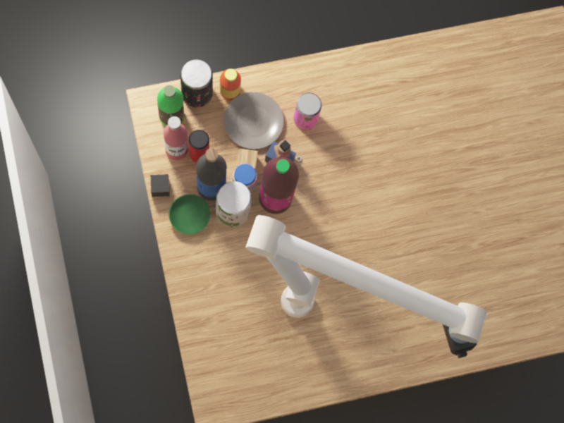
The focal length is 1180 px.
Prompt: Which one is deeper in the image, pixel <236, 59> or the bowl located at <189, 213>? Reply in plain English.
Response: When the bowl located at <189, 213> and pixel <236, 59> are compared by camera distance, the farther is pixel <236, 59>.

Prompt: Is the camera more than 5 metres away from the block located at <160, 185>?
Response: No.

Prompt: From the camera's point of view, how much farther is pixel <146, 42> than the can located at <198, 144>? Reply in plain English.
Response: The depth gap between the can located at <198, 144> and the farther pixel <146, 42> is 0.90 metres.

